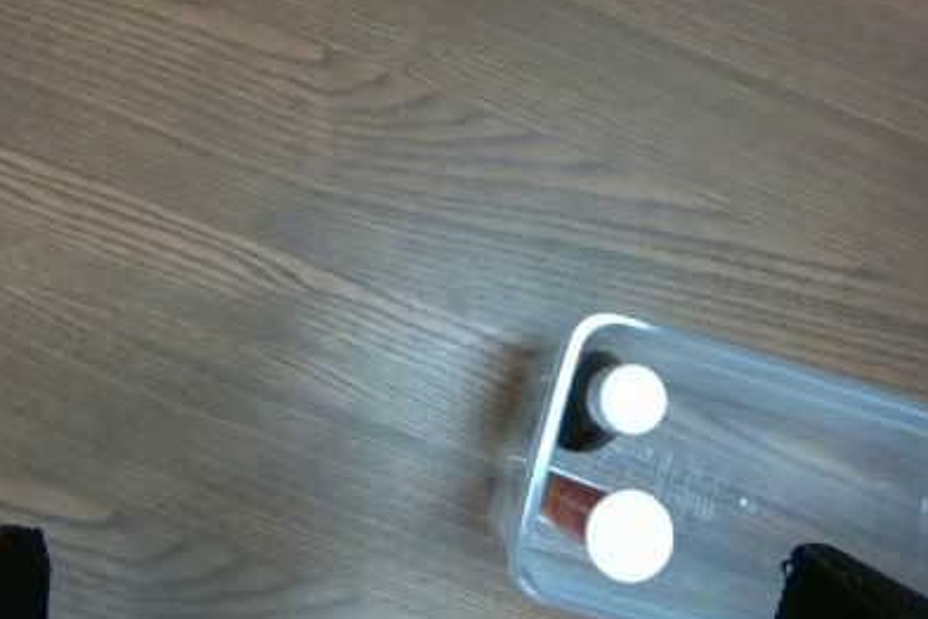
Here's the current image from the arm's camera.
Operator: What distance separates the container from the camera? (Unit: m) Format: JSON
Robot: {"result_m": 0.452}
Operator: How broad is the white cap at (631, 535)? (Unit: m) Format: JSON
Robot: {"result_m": 0.034}
